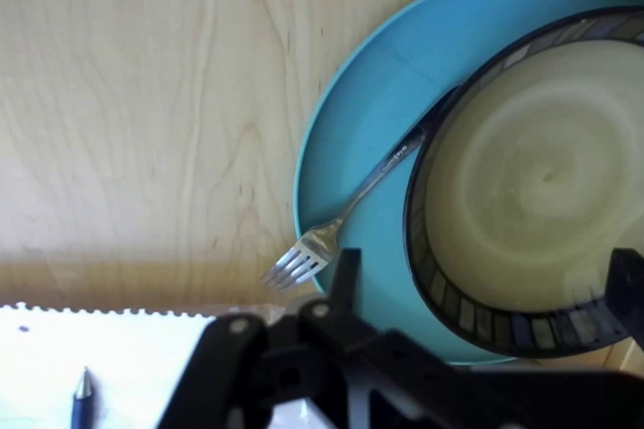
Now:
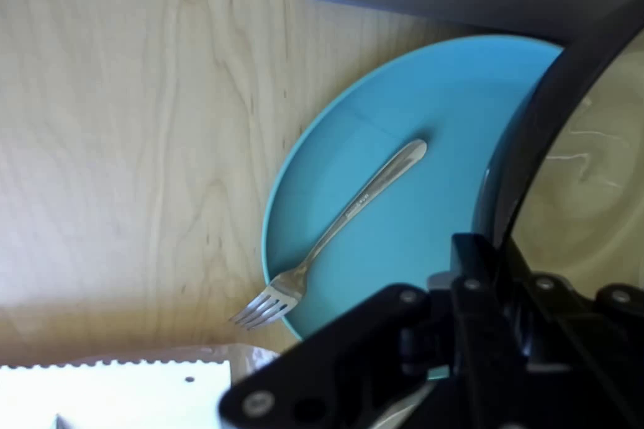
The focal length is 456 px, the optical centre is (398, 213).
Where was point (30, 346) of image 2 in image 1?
[65, 294]
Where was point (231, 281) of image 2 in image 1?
[263, 237]
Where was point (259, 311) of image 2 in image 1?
[288, 270]
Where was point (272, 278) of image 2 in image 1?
[303, 233]
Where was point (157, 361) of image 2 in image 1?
[184, 314]
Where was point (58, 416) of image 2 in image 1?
[86, 369]
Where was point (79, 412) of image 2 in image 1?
[106, 367]
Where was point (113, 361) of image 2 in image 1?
[141, 310]
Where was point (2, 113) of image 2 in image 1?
[48, 43]
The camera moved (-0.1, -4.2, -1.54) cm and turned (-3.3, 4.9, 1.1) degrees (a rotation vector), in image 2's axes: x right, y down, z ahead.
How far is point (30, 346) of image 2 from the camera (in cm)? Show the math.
Same point in image 1: (65, 294)
Lens distortion: small
Corrected for the turn = (65, 294) rotated by (3.3, -4.9, -1.1) degrees = (6, 279)
Parallax in y = 279 − 346 = -67 px
Pixels from centre = 279 − 213 = 66 px
Depth = (focal length × move down − pixels from centre × move ahead) ÷ parallax = (456 × (-4.2) − 66 × (-1.54)) ÷ (-67) = (-1915.2 − (-101.64)) ÷ (-67) = -1813.56 ÷ (-67) = 27.1 cm
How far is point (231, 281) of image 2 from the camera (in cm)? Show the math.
Same point in image 1: (263, 237)
Lens distortion: small
Corrected for the turn = (263, 237) rotated by (3.3, -4.9, -1.1) degrees = (220, 214)
Parallax in y = 214 − 281 = -67 px
Pixels from centre = 214 − 213 = 1 px
Depth = (focal length × move down − pixels from centre × move ahead) ÷ parallax = (456 × (-4.2) − 1 × (-1.54)) ÷ (-67) = (-1915.2 − (-1.54)) ÷ (-67) = -1913.66 ÷ (-67) = 28.6 cm
